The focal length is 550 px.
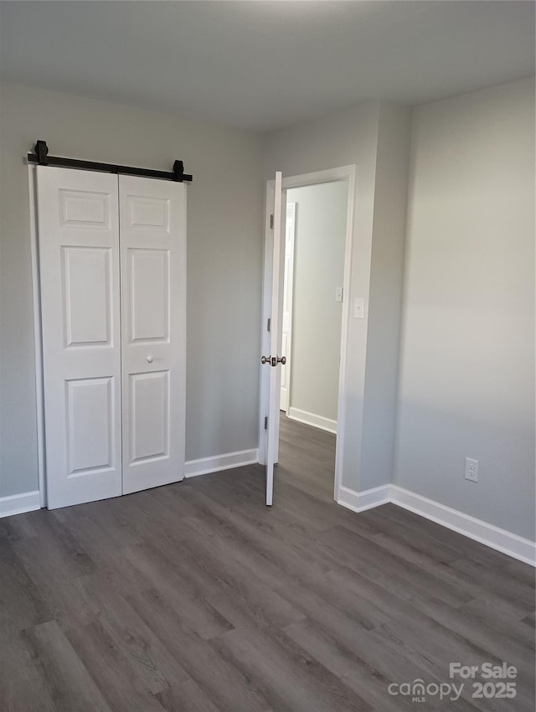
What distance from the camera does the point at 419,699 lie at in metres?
1.98

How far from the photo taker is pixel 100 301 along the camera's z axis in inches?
133

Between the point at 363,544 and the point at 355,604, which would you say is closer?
the point at 355,604

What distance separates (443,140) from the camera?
10.5 ft

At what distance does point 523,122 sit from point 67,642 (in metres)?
3.18

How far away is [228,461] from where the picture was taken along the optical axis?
421 centimetres

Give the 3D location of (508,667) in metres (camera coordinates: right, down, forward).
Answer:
(0.93, 1.20, 2.14)

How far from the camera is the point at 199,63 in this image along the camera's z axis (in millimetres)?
2646

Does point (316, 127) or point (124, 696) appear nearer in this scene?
point (124, 696)

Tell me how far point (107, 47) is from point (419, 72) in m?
1.48

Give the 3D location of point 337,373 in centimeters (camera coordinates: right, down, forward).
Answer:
(64, 16, 517)

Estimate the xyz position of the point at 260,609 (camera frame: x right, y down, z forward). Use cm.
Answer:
(-3, 113, 246)

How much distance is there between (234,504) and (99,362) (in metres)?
1.24

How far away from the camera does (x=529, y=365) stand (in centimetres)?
285

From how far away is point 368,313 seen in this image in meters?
3.32

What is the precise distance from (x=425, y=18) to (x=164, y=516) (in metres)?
2.86

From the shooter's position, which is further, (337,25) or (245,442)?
(245,442)

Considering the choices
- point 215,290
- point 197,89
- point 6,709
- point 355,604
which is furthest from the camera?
point 215,290

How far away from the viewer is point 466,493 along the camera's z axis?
321cm

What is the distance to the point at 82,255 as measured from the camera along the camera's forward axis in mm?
3281

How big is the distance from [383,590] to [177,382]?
73.8 inches

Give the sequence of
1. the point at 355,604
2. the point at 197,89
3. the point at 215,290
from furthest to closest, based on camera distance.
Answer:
the point at 215,290 > the point at 197,89 > the point at 355,604

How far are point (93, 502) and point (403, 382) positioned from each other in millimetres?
2112
